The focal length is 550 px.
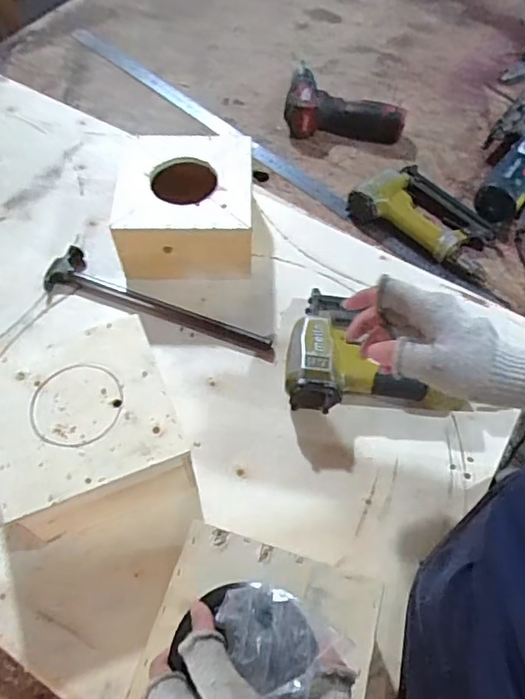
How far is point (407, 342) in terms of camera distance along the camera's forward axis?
442 millimetres

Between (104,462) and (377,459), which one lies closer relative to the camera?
(104,462)

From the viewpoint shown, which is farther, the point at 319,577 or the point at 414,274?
the point at 414,274

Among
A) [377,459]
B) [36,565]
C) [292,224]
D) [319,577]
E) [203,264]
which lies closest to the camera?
[319,577]

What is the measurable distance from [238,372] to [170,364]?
3.15 inches

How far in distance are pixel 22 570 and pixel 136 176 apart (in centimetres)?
46.1

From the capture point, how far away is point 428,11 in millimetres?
1081

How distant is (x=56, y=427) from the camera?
19.71 inches

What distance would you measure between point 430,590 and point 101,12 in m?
1.182

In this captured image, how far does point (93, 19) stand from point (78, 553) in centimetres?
103.7

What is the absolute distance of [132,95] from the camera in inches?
37.78

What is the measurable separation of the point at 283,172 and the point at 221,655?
70.6 cm

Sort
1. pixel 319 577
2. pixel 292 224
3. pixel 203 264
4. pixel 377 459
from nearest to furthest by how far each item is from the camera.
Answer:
pixel 319 577 → pixel 377 459 → pixel 203 264 → pixel 292 224

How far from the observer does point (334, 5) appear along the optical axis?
1.111 m

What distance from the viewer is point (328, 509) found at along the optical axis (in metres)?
0.564

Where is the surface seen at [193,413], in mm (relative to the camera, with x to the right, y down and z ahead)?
(-77, 72, 610)

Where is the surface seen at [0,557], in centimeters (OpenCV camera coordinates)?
(-25.4, 20.2, 52.9)

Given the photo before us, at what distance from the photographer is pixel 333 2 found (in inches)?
43.92

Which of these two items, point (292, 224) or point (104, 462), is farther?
point (292, 224)

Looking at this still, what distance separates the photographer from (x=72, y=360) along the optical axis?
0.536 m

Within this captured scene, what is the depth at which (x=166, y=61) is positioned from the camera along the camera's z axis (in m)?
1.023

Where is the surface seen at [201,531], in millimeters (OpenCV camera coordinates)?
(-51, 152, 456)

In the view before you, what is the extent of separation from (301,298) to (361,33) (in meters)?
0.666
